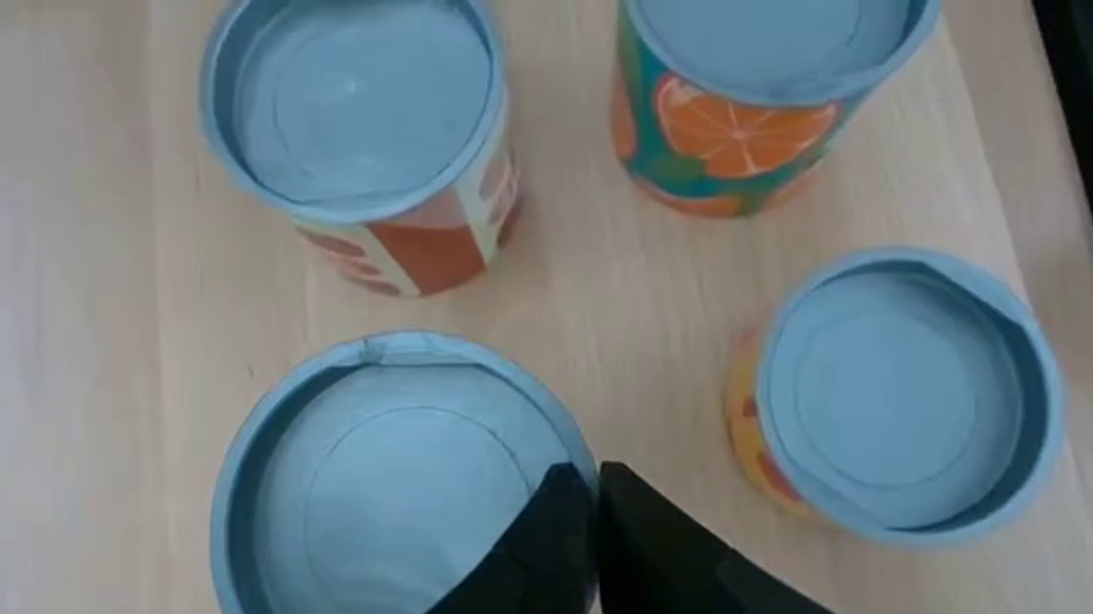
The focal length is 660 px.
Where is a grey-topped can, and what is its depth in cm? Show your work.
Location: (398, 447)
Edges: (219, 594), (524, 371)
Span in pixels = sqrt((524 - 219)**2 + (594 - 371)**2) = 378 px
Real span ~ 6.2 cm
Depth = focal length * real span / span in pixels = 660 * 6.2 / 378 = 10.8 cm
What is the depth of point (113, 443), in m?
0.234
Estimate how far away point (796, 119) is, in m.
0.135
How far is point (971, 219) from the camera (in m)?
0.180
